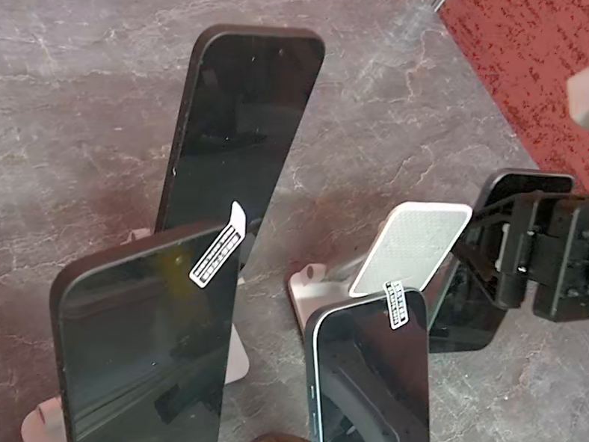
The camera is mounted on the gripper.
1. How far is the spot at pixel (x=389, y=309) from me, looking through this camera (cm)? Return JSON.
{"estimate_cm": 24.7}
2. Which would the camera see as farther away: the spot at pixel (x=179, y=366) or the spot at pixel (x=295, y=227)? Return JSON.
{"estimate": "spot at pixel (x=295, y=227)"}
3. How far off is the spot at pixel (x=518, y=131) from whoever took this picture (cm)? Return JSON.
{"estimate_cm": 78.7}
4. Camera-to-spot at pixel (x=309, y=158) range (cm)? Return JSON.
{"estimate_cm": 49.8}
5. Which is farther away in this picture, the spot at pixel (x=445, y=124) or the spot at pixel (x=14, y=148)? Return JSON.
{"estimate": "spot at pixel (x=445, y=124)"}
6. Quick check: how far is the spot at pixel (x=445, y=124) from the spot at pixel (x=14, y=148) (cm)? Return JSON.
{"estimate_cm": 48.1}
